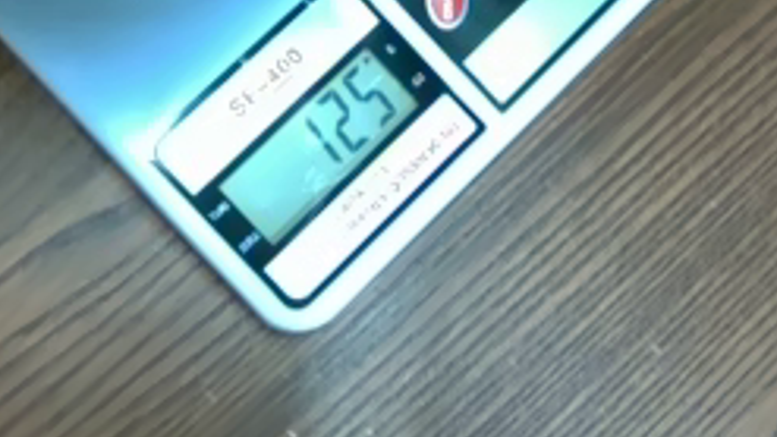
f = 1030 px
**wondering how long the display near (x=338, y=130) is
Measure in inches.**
Around 2.1 inches

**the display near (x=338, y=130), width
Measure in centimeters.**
Around 2.1 centimeters

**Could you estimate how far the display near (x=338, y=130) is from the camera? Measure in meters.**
Around 0.260 meters

